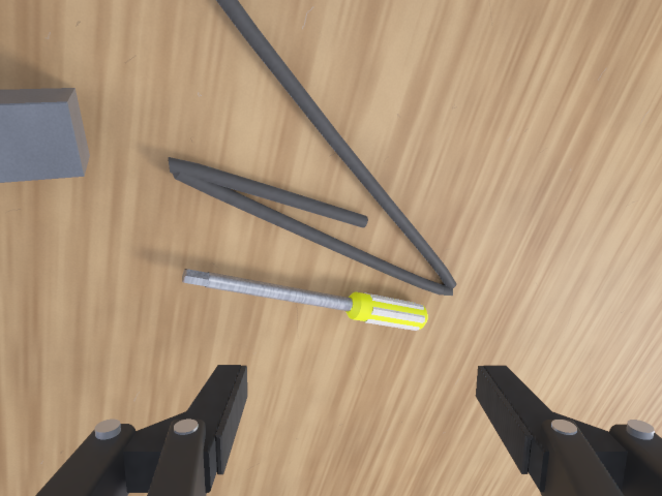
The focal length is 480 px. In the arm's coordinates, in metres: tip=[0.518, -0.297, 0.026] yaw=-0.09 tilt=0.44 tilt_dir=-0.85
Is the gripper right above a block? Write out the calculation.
Block: pixel (41, 134)
Where the gripper would land: (274, 223)
Offset right in the picture: about -0.075 m
Offset up in the picture: about 0.049 m
Picture right, in the arm's axes = (cos(yaw), sin(yaw)) = (cos(-0.09), sin(-0.09)) = (0.996, -0.090)
Picture up, in the arm's axes = (-sin(yaw), cos(yaw)) = (0.090, 0.996)
Move = offset right * picture right + offset up * picture up = -0.075 * (0.996, -0.090) + 0.049 * (0.090, 0.996) = (-0.070, 0.056) m
Goal = tip + move = (0.518, -0.297) + (-0.070, 0.056) = (0.448, -0.241) m
Distance to move = sqrt((-0.070)^2 + 0.056^2) = 0.090 m
Lined up (within 0.02 m)? 0.090 >= 0.02, so no
